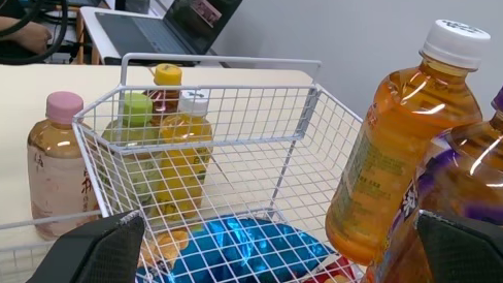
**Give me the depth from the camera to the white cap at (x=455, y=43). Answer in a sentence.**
Relative to the camera, the white cap at (x=455, y=43) sits at a depth of 19.9 centimeters.

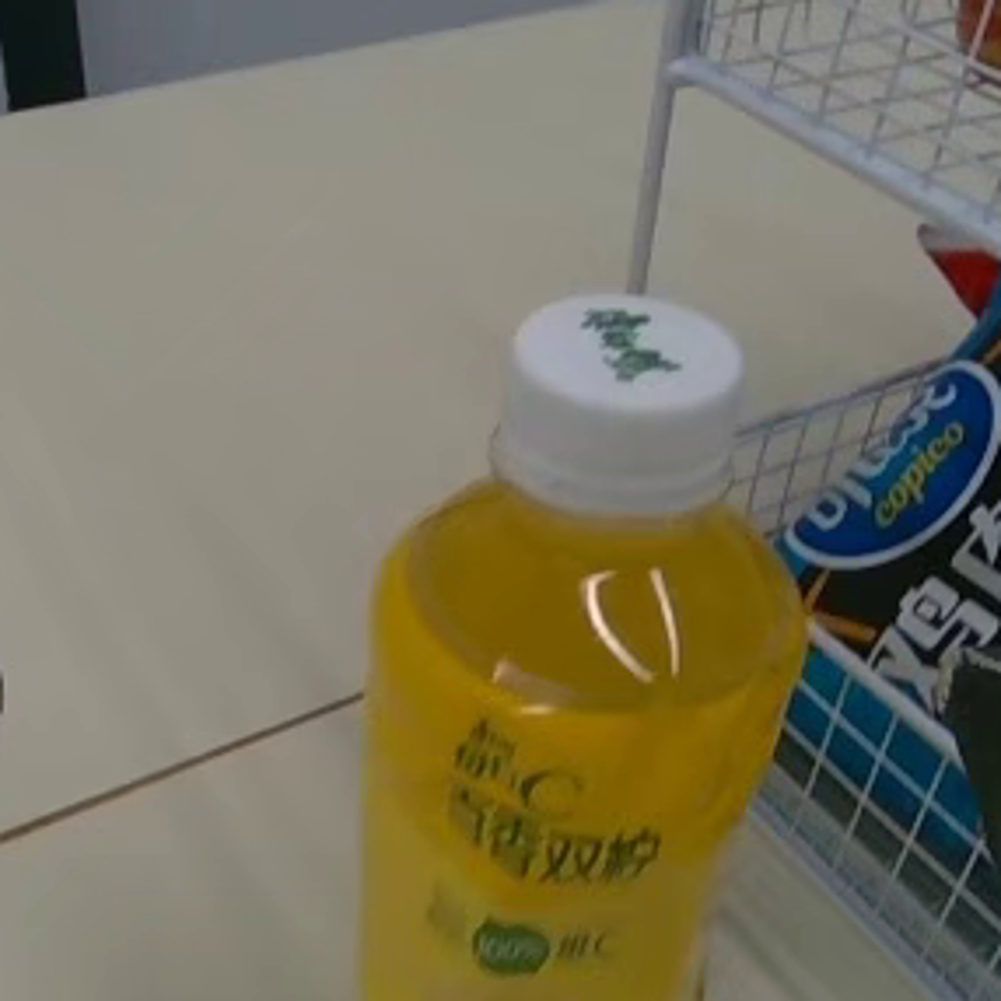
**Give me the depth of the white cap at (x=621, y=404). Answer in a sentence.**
Relative to the camera, the white cap at (x=621, y=404) sits at a depth of 16.2 centimeters.

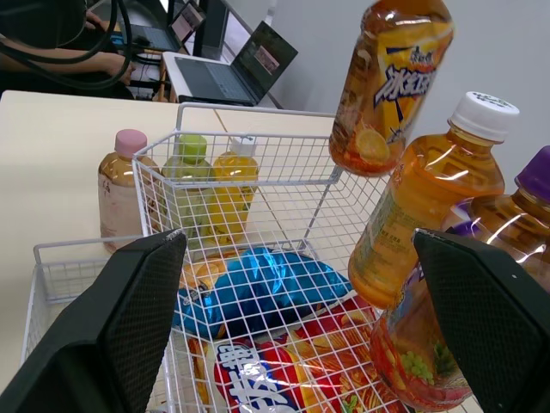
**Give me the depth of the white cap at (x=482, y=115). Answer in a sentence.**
Relative to the camera, the white cap at (x=482, y=115) sits at a depth of 17.2 centimeters.

